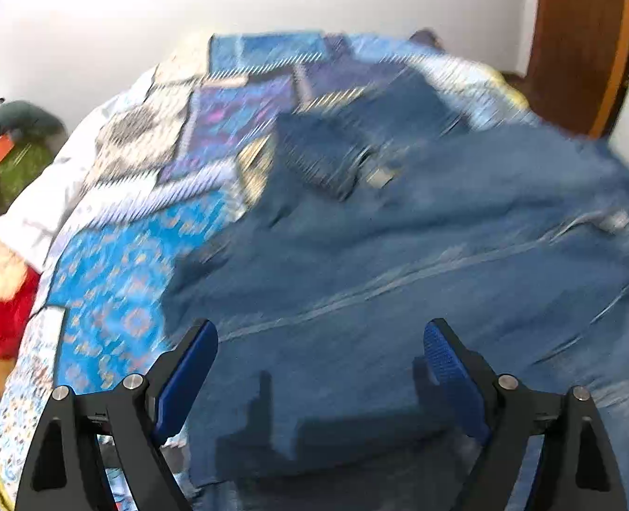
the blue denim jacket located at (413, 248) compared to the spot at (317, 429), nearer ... the spot at (317, 429)
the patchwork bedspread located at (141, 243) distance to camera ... 11.9 inches
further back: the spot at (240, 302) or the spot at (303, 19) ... the spot at (303, 19)
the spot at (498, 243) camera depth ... 7.6 inches
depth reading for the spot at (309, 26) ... 42.8 inches
